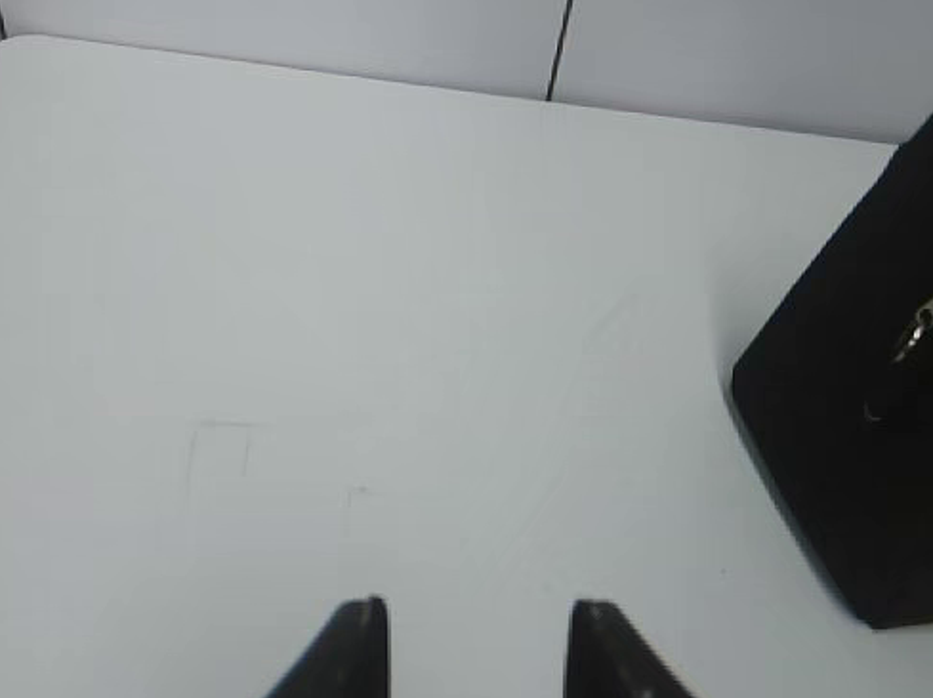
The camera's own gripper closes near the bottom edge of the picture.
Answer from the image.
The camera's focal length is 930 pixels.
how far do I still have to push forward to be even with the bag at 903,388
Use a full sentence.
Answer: Along where the gripper points, the separation between its tips and the bag at 903,388 is 26.3 centimetres.
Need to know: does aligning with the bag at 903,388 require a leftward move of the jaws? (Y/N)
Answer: N
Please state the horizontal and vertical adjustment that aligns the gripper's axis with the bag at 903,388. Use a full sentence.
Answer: To line the gripper up with the bag at 903,388 in its own frame, it should move 17.3 centimetres right and 4.9 centimetres down.
